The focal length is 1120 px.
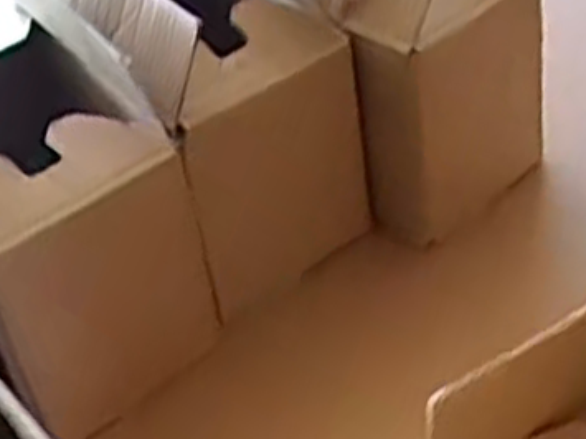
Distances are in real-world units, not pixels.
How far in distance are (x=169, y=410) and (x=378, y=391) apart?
0.149 m

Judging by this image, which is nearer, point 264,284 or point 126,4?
point 126,4

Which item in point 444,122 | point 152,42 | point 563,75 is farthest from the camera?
point 563,75

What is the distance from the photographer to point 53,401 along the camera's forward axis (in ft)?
2.492

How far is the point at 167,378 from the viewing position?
78.5 cm

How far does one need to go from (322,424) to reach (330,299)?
0.103 metres

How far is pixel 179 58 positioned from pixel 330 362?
271 mm

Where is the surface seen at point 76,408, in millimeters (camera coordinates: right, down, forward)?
(-145, 127, 771)

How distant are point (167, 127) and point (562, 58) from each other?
0.639 metres

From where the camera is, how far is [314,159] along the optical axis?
2.370 ft

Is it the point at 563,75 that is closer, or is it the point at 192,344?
the point at 192,344

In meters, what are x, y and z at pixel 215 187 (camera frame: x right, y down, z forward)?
(-0.049, -0.020, 0.710)

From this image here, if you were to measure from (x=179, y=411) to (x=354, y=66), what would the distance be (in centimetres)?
27.3

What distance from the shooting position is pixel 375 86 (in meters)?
0.718

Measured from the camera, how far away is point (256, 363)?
0.799 meters

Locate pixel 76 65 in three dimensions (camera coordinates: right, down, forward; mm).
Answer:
(-138, -99, 724)

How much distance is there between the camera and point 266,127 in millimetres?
691

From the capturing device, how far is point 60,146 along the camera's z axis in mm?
639

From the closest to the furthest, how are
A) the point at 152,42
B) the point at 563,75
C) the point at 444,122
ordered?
the point at 152,42, the point at 444,122, the point at 563,75

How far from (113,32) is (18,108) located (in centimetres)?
9.9

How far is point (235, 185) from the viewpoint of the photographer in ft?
2.336

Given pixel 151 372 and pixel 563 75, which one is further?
pixel 563 75

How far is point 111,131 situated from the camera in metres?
0.645
